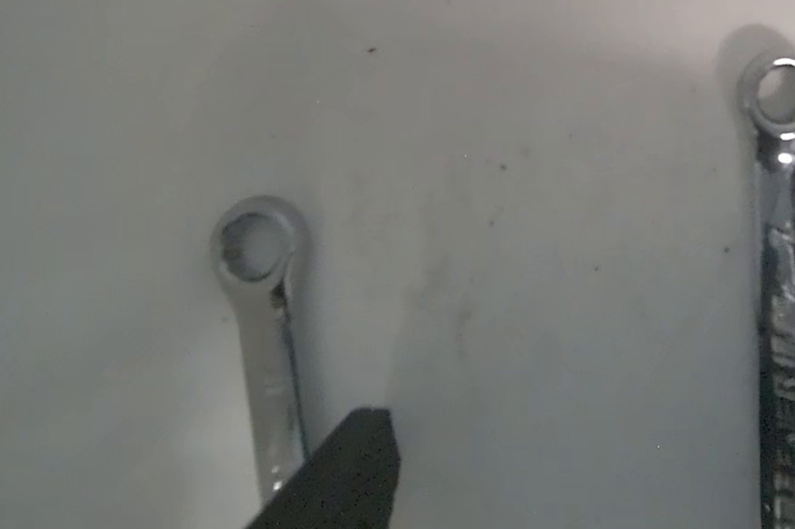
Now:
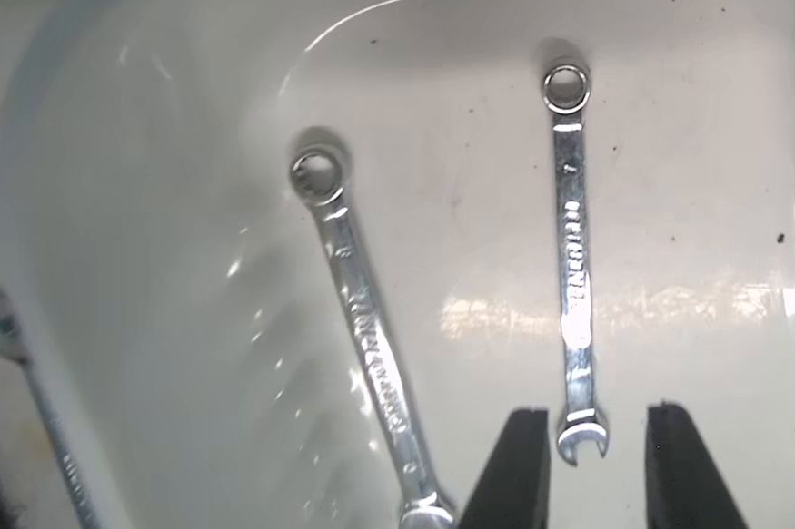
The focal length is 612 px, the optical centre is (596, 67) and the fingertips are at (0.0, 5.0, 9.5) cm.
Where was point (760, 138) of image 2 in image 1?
out of view
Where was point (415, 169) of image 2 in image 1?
[408, 256]
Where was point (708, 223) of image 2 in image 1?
out of view
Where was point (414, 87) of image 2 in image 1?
[419, 126]
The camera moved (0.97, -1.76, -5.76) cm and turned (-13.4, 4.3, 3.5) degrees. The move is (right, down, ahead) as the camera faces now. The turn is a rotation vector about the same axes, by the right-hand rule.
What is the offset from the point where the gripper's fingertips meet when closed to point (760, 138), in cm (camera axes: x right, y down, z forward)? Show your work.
In image 1: out of view, so can't triangulate
Depth ≈ 16.5 cm
Right of the camera = (x − centre x) × depth ÷ focal length = (760 − 596) × 16.5 ÷ 612 = 4.4 cm
Down from the camera = (y − centre y) × depth ÷ focal length = (138 − 67) × 16.5 ÷ 612 = 1.9 cm
From the fingertips = (right, down, depth) − fingertips = (4.4, 1.9, 16.5) − (0.0, 5.0, 9.5) = (4.4, -3.1, 7.0) cm
If I closed now, would that point be between the fingertips? no
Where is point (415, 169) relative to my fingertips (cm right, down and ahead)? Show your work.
In image 1: (408, 256)
Lens distortion: small
With the camera's turn undone = (408, 256) rotated by (13.4, -4.3, -3.5) degrees = (374, 122)
Shift in y = 122 − 169 = -47 px
Pixels from centre = 122 − 67 = 55 px
Depth = (focal length × move down − pixels from centre × move ahead) ÷ shift = (612 × (-1.76) − 55 × (-5.76)) ÷ (-47) = (-1077.12 − (-316.8)) ÷ (-47) = -760.32 ÷ (-47) = 16.2 cm
Right of the camera ≈ -4.8 cm
Down from the camera ≈ 2.5 cm
From the fingertips = (right, down, depth) − fingertips = (-4.8, 2.5, 16.2) − (0.0, 5.0, 9.5) = (-4.8, -2.5, 6.7) cm
If I closed now, would that point be between the fingertips? no
